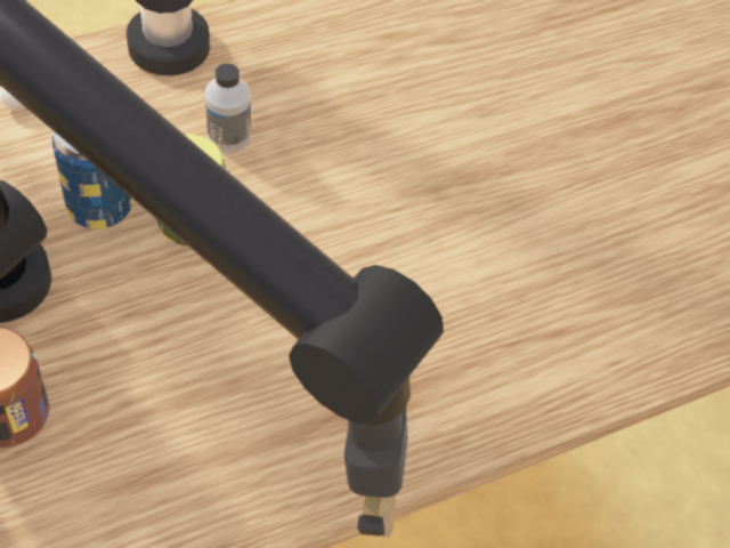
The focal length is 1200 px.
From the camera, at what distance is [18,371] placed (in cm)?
121.6

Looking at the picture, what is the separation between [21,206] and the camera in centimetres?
131.7

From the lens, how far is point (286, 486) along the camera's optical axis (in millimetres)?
1289

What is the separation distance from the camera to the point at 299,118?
5.236 ft

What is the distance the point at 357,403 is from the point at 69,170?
1.910ft

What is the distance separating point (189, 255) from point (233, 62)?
33.1cm

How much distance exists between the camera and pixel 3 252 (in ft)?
4.282

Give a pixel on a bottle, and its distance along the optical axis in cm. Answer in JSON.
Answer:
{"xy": [228, 110], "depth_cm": 148.6}

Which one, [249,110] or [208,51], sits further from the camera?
[208,51]

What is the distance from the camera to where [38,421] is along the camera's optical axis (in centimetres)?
128.5

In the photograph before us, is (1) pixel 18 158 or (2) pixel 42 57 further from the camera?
(1) pixel 18 158

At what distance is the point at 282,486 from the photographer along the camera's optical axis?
128.8 centimetres

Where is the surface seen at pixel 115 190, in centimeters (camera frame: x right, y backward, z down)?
(-29.6, -141.9, -9.9)

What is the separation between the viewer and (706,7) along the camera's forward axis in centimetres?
178.2

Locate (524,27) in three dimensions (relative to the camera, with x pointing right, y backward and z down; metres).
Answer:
(0.230, -1.728, -0.355)

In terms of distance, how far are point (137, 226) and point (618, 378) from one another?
0.609 m

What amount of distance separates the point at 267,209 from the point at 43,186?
61.8cm

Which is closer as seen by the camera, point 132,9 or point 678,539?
point 678,539
